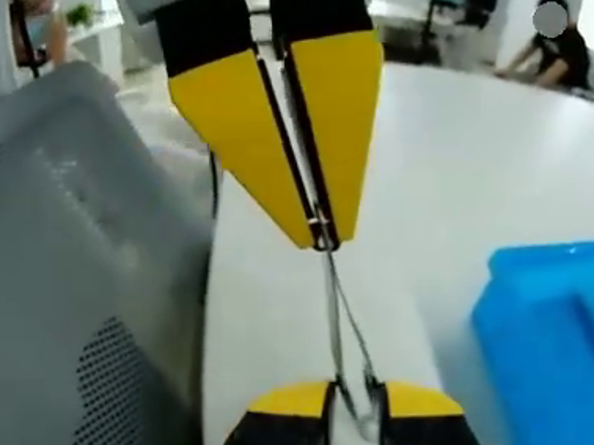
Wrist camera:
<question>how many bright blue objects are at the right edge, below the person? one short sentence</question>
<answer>There is one bright blue object at the right edge.</answer>
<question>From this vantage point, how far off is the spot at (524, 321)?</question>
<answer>roughly 126 millimetres</answer>
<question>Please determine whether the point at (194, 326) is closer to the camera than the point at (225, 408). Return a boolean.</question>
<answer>false</answer>
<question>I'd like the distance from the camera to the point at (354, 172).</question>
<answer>roughly 71 millimetres</answer>
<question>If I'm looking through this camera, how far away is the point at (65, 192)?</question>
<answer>roughly 154 millimetres</answer>
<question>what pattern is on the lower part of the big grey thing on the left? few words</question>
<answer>rows of small dark holes or dots</answer>
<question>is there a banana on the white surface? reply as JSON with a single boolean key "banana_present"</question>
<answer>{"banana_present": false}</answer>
